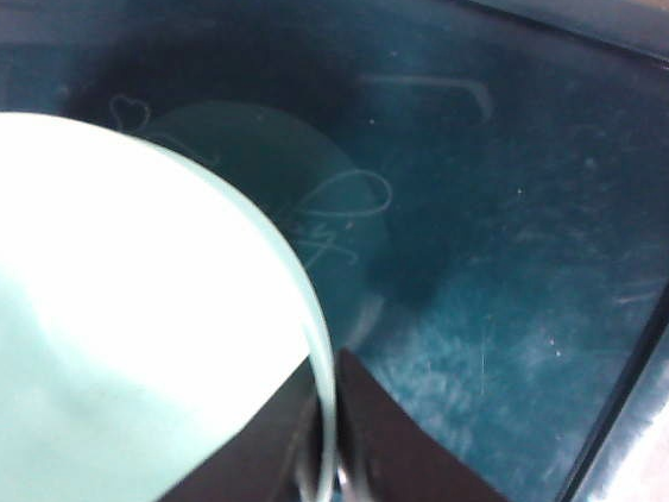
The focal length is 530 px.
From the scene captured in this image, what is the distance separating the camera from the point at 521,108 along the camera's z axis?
0.134 metres

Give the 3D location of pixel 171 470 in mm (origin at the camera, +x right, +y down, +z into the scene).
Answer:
(-44, 59, 146)

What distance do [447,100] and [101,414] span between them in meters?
0.131

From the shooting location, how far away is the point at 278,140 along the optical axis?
0.476 feet

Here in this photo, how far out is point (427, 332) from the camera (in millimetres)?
153

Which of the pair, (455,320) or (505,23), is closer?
(505,23)

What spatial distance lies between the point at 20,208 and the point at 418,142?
102mm

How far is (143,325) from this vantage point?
157 mm

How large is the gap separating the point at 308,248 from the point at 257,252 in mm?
48

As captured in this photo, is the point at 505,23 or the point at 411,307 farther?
the point at 411,307

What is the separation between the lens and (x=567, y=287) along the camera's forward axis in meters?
0.144

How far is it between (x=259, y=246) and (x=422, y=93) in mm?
63

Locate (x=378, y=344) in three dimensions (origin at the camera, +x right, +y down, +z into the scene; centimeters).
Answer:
(1.3, 2.7, 15.6)

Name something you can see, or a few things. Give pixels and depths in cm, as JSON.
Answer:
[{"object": "bowl", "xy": [80, 347], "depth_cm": 15.8}]

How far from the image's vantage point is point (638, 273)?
140mm

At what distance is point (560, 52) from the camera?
0.423 feet

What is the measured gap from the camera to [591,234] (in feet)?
0.457
